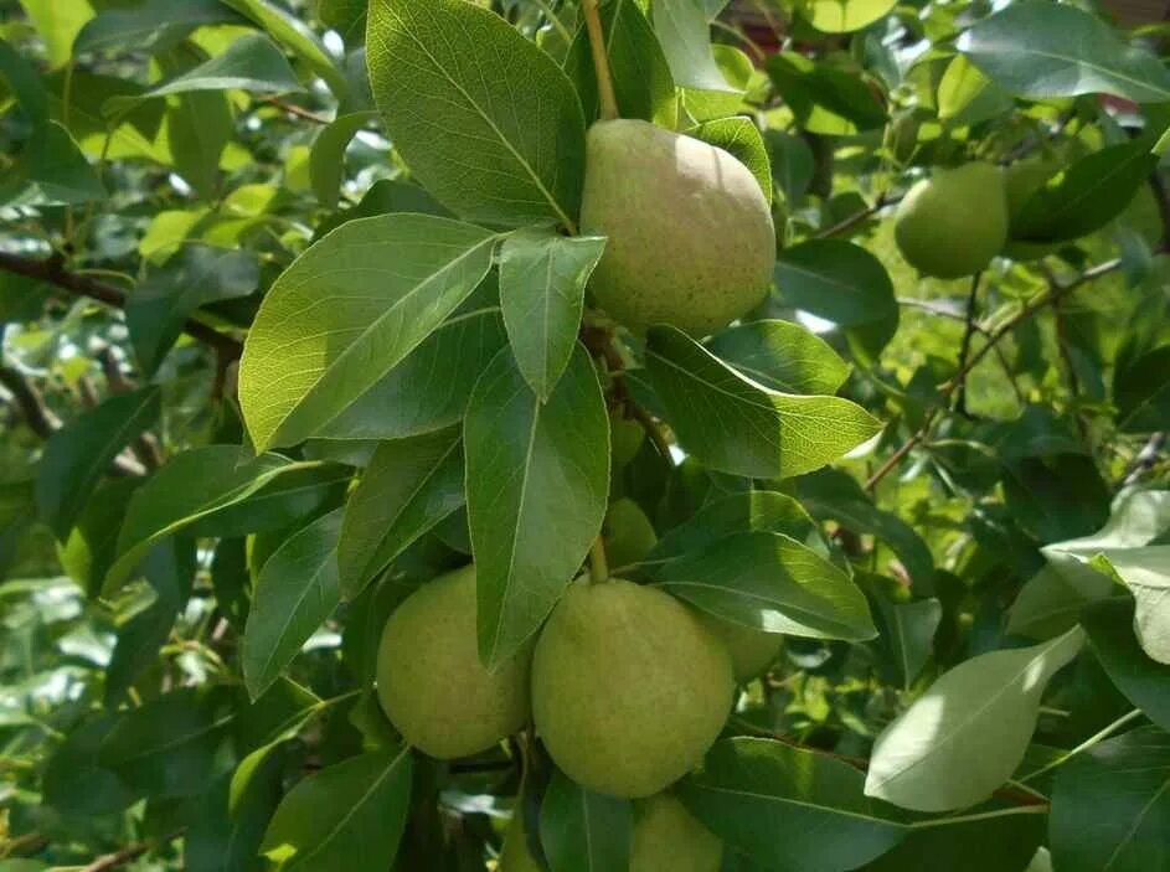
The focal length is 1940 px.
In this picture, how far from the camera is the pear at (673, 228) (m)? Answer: around 0.524 m
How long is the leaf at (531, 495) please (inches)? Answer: around 3.3 in
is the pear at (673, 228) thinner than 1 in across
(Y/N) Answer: N
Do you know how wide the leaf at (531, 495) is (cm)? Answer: around 3.7 cm
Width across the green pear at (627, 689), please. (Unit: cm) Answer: around 5.7 cm
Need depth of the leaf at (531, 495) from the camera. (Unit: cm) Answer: around 51.2 cm
